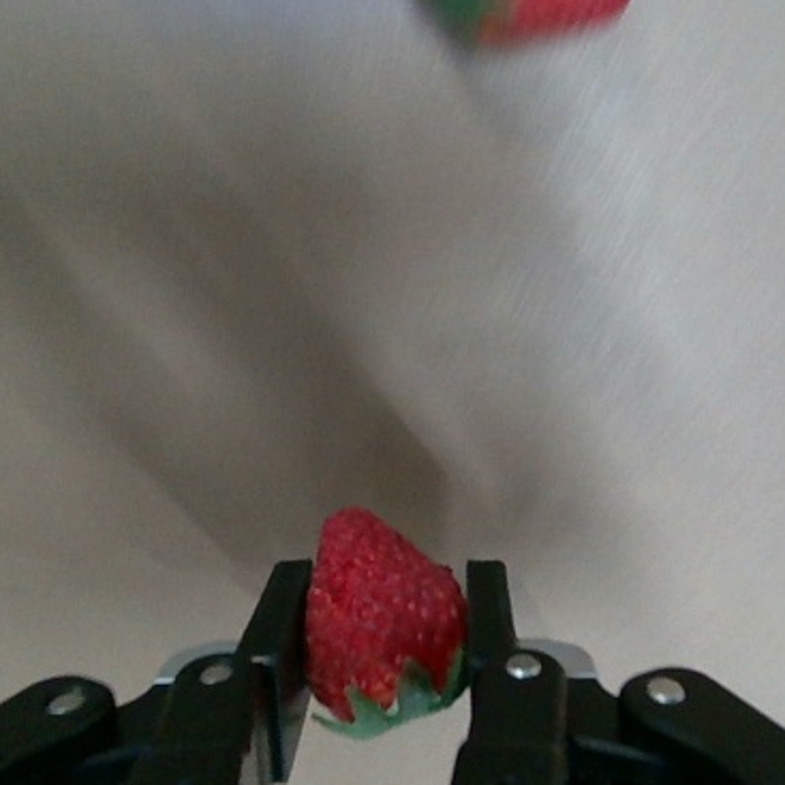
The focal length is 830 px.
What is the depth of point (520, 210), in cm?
14.5
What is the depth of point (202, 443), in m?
0.152
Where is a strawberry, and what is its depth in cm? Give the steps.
Location: (383, 621)
Endpoints: (382, 519), (390, 727)
Size in the image = √((390 - 382)² + (727 - 519)²) = 208 px
Real size ≈ 3.2 cm
Distance = focal length × real size / size in the image = 830 × 3.2 / 208 = 12.8 cm
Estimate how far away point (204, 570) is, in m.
0.157
